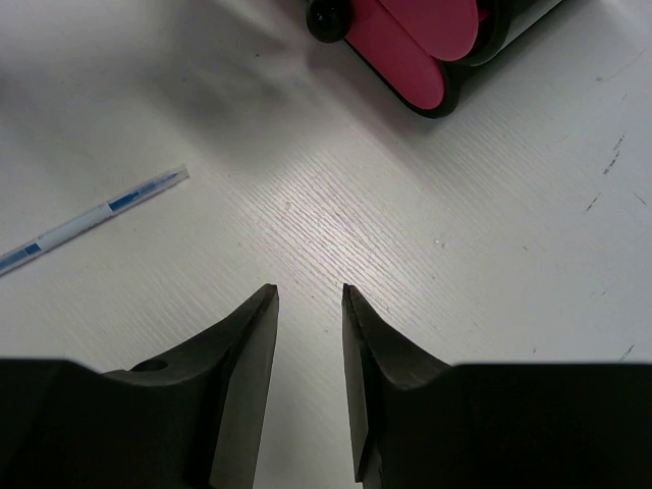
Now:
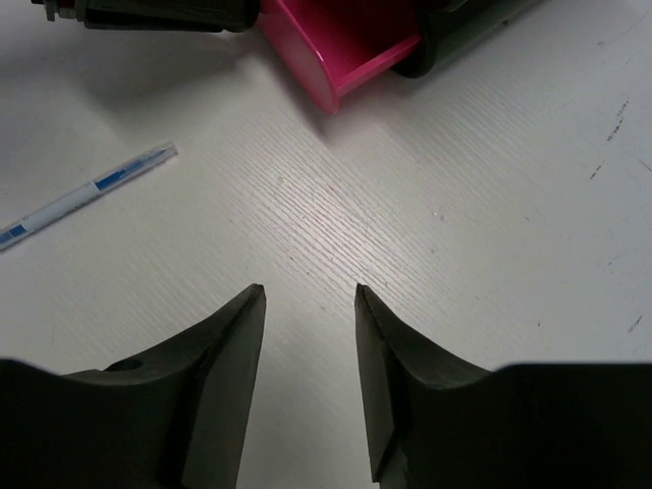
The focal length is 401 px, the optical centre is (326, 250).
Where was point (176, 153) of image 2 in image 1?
[188, 176]
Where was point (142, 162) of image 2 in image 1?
[154, 185]
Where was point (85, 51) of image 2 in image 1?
[102, 75]
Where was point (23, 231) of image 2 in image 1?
[38, 250]
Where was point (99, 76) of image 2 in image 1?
[115, 100]
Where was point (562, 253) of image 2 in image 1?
[559, 282]
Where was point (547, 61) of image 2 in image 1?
[547, 95]
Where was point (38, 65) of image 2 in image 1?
[57, 88]
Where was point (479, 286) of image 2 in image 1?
[477, 313]
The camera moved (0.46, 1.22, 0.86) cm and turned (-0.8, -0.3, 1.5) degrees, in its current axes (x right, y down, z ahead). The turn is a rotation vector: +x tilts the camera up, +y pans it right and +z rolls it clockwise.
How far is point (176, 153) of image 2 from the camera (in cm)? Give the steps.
Same point in image 1: (188, 176)
Lens distortion: small
Without the rotation = (188, 176) rotated by (0.8, 0.3, -1.5) degrees = (188, 174)
Shift in y = 174 - 153 = 21 px
Pixels from centre = 174 - 250 = -76 px
Depth = (focal length * move down - pixels from centre * move ahead) / shift = (401 * 1.22 - (-76) * 0.86) / 21 = (489.22 - (-65.36)) / 21 = 554.58 / 21 = 26.4 cm
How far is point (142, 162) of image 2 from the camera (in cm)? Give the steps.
Same point in image 1: (154, 185)
Lens distortion: small
Without the rotation = (154, 185) rotated by (0.8, 0.3, -1.5) degrees = (154, 184)
Shift in y = 184 - 162 = 22 px
Pixels from centre = 184 - 250 = -66 px
Depth = (focal length * move down - pixels from centre * move ahead) / shift = (401 * 1.22 - (-66) * 0.86) / 22 = (489.22 - (-56.76)) / 22 = 545.98 / 22 = 24.8 cm
